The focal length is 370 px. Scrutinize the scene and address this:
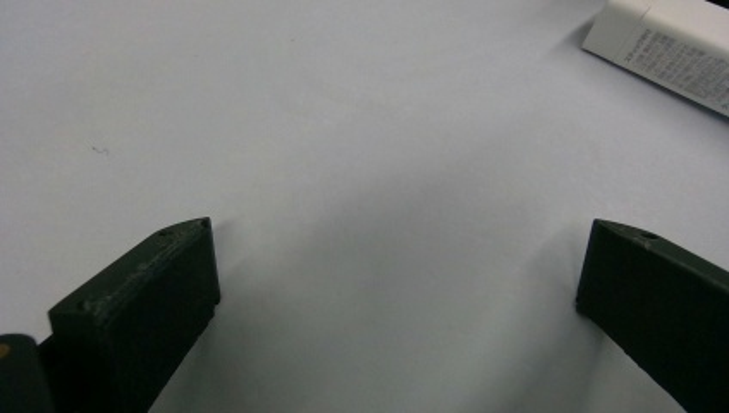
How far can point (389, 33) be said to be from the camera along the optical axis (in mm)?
142

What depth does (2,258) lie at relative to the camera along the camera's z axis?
106 mm

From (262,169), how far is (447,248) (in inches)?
2.41

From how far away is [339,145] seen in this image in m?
0.120

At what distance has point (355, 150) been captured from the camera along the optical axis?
0.119 meters

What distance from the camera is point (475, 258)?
103 mm

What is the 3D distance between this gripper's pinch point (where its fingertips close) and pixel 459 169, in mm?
27

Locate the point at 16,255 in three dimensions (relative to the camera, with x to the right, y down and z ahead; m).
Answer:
(-0.100, 0.014, 0.107)

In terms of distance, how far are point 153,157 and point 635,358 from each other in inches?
5.38

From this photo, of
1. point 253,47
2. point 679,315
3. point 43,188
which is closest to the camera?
point 679,315

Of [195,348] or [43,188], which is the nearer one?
[195,348]

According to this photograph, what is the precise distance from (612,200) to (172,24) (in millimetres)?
170

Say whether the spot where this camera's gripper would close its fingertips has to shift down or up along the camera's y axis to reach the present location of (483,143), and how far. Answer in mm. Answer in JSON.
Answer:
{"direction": "up", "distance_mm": 28}

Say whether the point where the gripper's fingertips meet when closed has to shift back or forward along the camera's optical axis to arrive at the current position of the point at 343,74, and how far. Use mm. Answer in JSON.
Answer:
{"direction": "forward", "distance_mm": 19}

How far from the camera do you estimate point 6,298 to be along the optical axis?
0.332 ft

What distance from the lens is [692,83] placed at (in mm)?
117

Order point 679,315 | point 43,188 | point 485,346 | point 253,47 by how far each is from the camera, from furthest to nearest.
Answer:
point 253,47 > point 43,188 > point 485,346 > point 679,315

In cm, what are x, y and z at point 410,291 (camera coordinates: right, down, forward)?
(1.2, 2.2, 9.9)

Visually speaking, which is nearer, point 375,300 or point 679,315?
point 679,315

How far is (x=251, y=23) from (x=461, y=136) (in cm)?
9.5

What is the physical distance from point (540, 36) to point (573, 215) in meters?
0.074

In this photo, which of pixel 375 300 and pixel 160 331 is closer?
pixel 160 331

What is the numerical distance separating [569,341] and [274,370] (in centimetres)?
7.4

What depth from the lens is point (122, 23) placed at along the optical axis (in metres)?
0.149

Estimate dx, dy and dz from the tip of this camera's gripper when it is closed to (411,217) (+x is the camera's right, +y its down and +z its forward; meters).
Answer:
(0.004, -0.004, -0.005)

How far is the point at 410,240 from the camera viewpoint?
0.105 m

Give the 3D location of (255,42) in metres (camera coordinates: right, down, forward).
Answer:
(-0.042, -0.063, 0.142)
